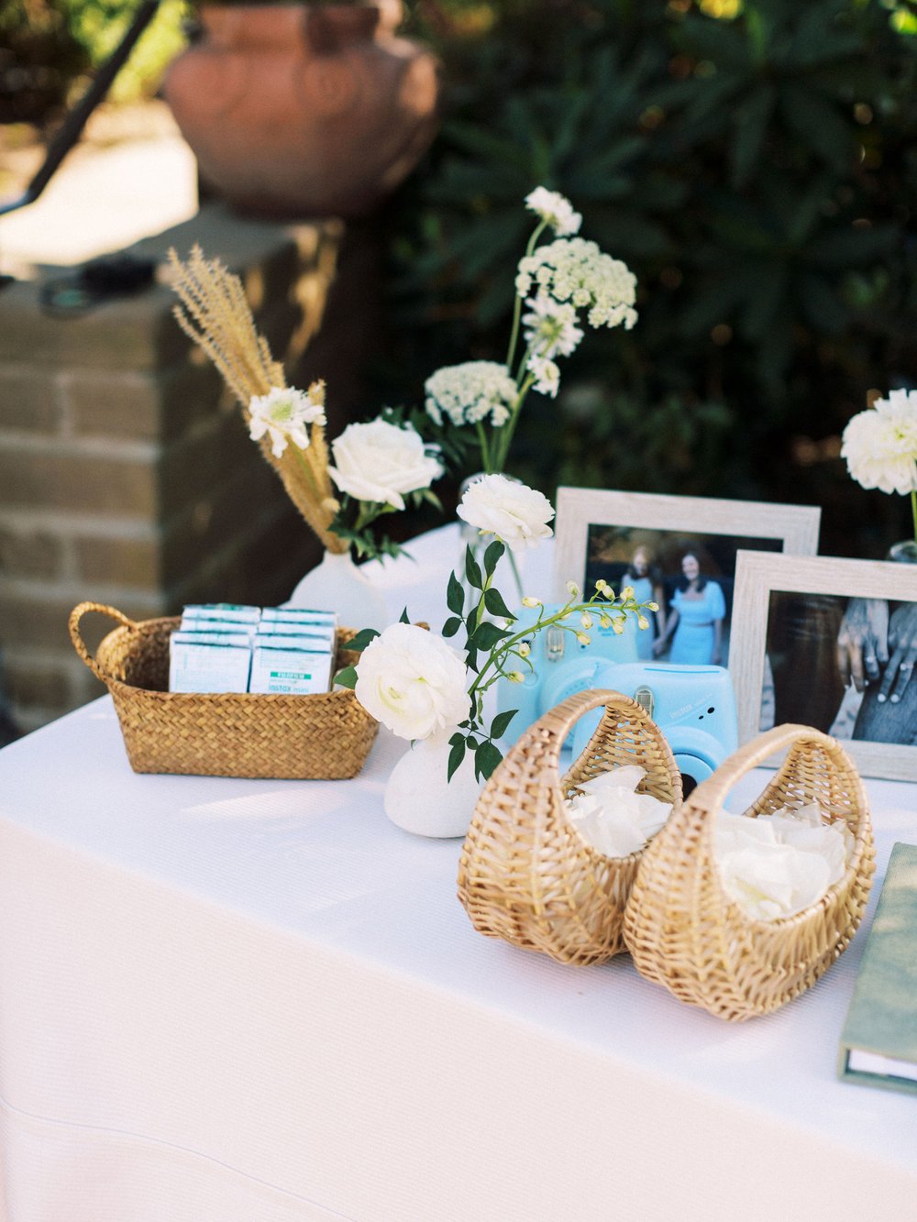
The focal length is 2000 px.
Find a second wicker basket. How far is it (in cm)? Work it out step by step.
Position in the image: (713, 924)
Endpoints: (681, 1000), (833, 741)
Span in the image = sqrt((833 - 681)**2 + (1000 - 741)**2) = 300 px
Real span ~ 19.0 cm
Distance = focal length * real span / span in the image = 2000 * 19.0 / 300 = 126.7 cm
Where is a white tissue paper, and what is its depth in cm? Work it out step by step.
Position in the image: (779, 859)
Endpoints: (718, 868), (850, 850)
Span in the image = sqrt((850 - 718)**2 + (868 - 850)**2) = 133 px
Real span ~ 8.9 cm
Distance = focal length * real span / span in the image = 2000 * 8.9 / 133 = 133.8 cm
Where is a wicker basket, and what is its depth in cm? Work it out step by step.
Position in the image: (222, 718)
Endpoints: (77, 652), (363, 759)
Span in the image = sqrt((363 - 77)**2 + (759 - 652)**2) = 305 px
Real span ~ 23.6 cm
Distance = focal length * real span / span in the image = 2000 * 23.6 / 305 = 154.8 cm
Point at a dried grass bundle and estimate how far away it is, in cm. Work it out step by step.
Position in the image: (252, 378)
Endpoints: (174, 250), (345, 549)
Span in the image = sqrt((345 - 174)**2 + (549 - 250)**2) = 344 px
Real span ~ 28.1 cm
Distance = focal length * real span / span in the image = 2000 * 28.1 / 344 = 163.4 cm
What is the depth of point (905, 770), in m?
1.599
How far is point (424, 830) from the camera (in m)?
1.491
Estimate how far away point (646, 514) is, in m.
1.675
